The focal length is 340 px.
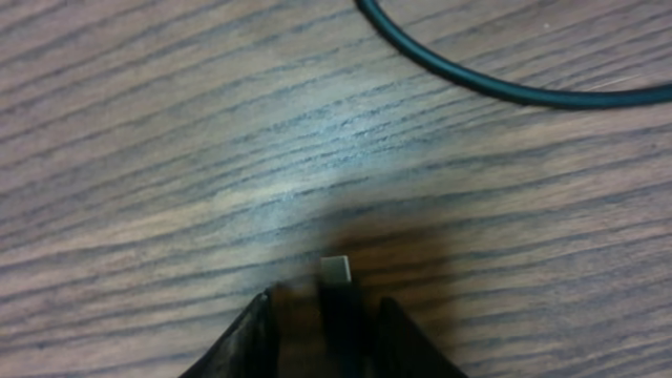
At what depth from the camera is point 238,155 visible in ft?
0.353

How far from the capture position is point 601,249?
10.0 centimetres

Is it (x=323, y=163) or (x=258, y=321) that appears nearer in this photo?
(x=258, y=321)

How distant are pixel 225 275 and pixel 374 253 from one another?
4.6 cm

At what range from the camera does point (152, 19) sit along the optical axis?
0.113 meters

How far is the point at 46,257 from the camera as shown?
0.356ft

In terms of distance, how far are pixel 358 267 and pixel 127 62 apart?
3.96 inches

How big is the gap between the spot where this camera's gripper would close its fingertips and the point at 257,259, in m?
0.028

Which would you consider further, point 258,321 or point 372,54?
point 372,54

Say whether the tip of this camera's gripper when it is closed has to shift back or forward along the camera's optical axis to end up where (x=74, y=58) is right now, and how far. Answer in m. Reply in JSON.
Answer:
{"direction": "forward", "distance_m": 0.018}

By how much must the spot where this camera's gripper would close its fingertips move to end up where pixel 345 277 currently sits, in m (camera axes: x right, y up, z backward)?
(0.004, 0.008, -0.007)

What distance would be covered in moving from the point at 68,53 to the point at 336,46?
9.0cm

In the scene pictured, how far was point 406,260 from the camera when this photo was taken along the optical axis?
10.2 cm

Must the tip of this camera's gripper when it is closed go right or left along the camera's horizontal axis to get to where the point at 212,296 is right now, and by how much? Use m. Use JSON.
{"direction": "left", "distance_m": 0.037}

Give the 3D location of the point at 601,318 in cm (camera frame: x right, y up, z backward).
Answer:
(7.9, -3.8, -9.9)

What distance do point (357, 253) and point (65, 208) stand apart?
95mm

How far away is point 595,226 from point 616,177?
0.052 feet

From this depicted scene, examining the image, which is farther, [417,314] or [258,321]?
[417,314]

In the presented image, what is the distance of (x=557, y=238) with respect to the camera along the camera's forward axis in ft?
0.331

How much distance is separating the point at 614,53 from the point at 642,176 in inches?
1.52

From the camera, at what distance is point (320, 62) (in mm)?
108

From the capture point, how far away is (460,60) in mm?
106

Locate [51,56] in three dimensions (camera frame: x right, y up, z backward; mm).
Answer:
(-95, 44, -114)

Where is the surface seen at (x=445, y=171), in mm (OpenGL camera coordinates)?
(34, 5, -104)

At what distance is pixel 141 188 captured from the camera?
4.27 inches
